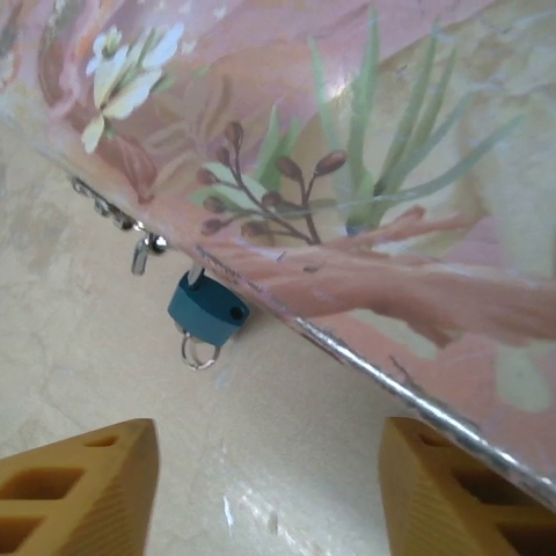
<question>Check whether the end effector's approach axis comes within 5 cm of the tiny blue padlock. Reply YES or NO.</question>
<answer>YES</answer>
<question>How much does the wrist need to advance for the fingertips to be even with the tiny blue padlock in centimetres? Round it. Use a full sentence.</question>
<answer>Along the tool axis, the tiny blue padlock sits beyond the tool tip by 6 cm.</answer>
